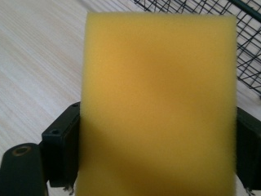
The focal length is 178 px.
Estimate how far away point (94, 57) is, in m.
0.076
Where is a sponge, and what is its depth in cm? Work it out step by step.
Pixel: (157, 106)
Edge pixels: (81, 103), (235, 105)
Size in the image = sqrt((235 - 81)**2 + (105 - 103)**2) = 154 px
True size ~ 6.7 cm
Distance = focal length * true size / size in the image = 178 * 6.7 / 154 = 7.7 cm
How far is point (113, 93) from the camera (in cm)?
7.5
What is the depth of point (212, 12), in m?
0.183
